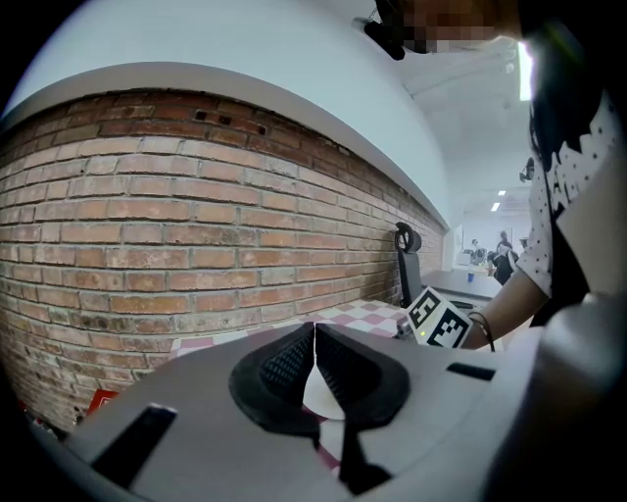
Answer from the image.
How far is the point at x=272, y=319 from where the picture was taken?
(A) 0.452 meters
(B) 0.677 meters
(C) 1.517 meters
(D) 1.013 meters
(A) 0.452 meters
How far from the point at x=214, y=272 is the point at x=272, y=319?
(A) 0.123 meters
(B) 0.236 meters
(B) 0.236 meters
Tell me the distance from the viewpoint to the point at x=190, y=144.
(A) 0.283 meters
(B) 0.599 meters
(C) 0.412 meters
(A) 0.283 meters
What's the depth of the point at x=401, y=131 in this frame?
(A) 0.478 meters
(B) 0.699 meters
(B) 0.699 meters
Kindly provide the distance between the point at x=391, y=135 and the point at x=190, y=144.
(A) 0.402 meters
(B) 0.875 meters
(B) 0.875 meters
